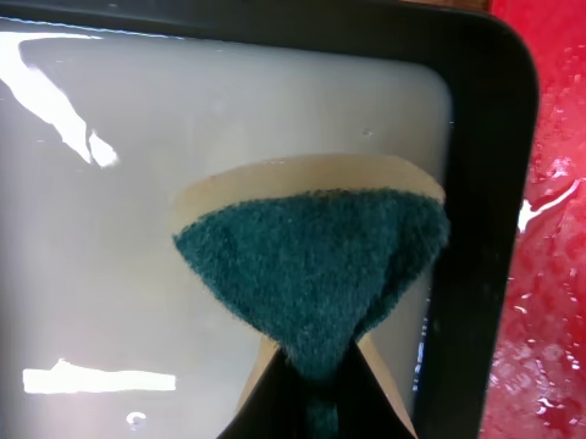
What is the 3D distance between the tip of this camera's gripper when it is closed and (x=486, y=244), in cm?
7.7

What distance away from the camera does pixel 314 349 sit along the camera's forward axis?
77 millimetres

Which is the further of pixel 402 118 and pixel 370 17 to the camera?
pixel 402 118

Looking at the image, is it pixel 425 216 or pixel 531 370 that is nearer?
pixel 425 216

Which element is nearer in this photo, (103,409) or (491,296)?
(491,296)

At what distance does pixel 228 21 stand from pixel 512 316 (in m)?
0.170

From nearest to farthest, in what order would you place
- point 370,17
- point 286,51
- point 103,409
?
point 370,17
point 286,51
point 103,409

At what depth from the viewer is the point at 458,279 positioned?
147mm

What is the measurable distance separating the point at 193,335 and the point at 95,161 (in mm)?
74

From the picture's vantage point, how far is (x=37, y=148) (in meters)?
0.136

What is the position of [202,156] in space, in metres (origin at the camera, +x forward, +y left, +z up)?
(0.143, 0.032, 0.022)

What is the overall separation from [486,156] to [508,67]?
1.18 inches

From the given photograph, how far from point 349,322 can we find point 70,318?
11.9 cm

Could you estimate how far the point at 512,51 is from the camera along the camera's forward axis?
0.366ft

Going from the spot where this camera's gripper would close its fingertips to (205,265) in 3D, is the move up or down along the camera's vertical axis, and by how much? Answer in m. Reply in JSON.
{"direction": "up", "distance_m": 0.025}

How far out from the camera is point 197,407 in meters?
0.166

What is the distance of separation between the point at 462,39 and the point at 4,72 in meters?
0.144

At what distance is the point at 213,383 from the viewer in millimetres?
164

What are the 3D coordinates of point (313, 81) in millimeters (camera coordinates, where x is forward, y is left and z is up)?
(141, -7, 49)

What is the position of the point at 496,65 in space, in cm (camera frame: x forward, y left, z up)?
(11.9, -6.3, 4.8)

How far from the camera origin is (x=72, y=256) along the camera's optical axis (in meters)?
0.145

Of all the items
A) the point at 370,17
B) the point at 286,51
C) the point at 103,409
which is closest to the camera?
the point at 370,17

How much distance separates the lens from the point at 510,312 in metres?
0.176

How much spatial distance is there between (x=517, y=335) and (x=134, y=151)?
0.598ft

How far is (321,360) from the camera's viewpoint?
0.254ft

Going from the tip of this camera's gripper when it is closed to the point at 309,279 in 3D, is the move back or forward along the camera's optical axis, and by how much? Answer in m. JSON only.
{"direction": "back", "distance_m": 0.019}

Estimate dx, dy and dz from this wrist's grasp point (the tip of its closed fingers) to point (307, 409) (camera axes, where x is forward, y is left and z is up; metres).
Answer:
(-0.018, 0.003, -0.003)
